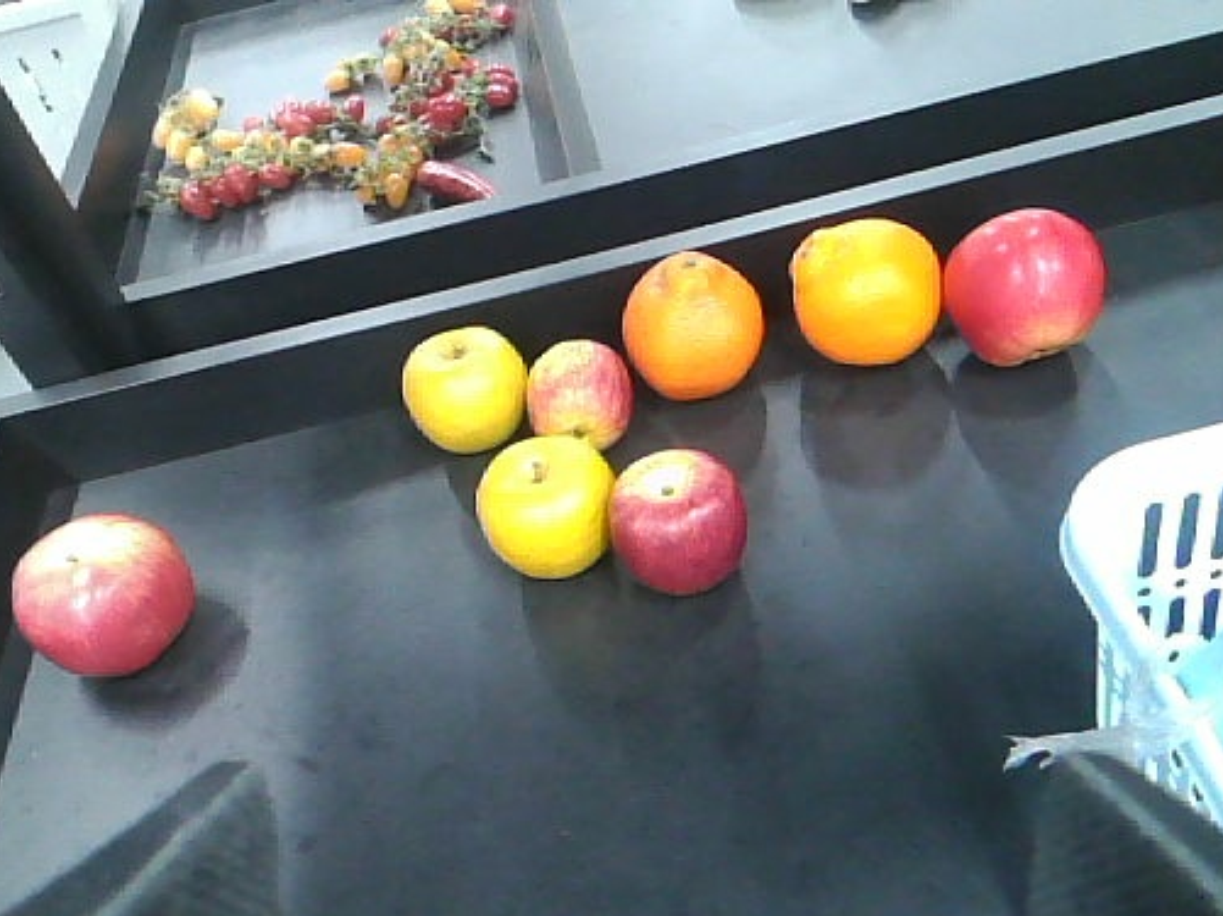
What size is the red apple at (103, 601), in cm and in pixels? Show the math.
Physical size: about 9.1 cm
Opposite edges: (103, 514), (103, 675)
Apparent size = 675 - 514 = 161 px
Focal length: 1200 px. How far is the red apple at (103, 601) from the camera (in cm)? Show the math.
Depth = focal length * physical size / apparent size = 1200 * 9.1 / 161 = 67.8 cm
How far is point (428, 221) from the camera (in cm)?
88.0
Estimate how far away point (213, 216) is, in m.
1.074
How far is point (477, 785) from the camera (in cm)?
61.5
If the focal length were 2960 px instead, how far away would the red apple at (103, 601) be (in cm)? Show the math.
Depth = focal length * physical size / apparent size = 2960 * 9.1 / 161 = 167.3 cm
